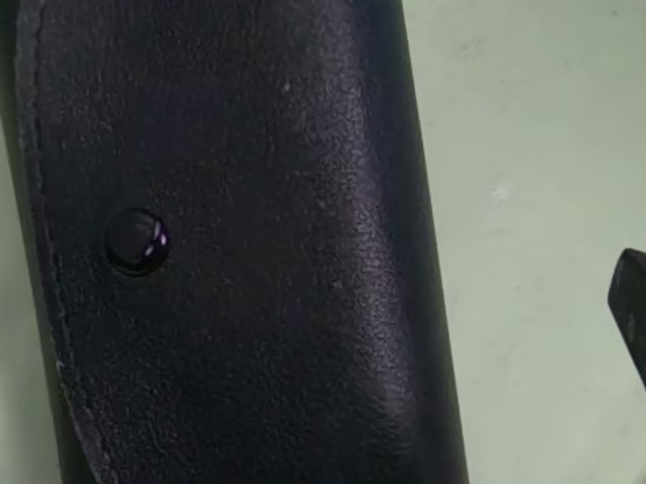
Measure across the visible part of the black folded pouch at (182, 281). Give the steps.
Physical span ≈ 6.4 cm
Edge pixels: (39, 306), (434, 239)
Span in pixels = √((434 - 39)² + (306 - 239)²) = 401 px
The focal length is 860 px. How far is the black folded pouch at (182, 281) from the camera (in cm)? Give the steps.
Depth = focal length × physical span / span in pixels = 860 × 6.4 / 401 = 13.7 cm
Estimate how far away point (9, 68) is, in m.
0.144
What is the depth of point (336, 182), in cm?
13.0
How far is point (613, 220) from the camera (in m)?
0.178
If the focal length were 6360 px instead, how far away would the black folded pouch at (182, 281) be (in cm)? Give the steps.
Depth = focal length × physical span / span in pixels = 6360 × 6.4 / 401 = 101.5 cm
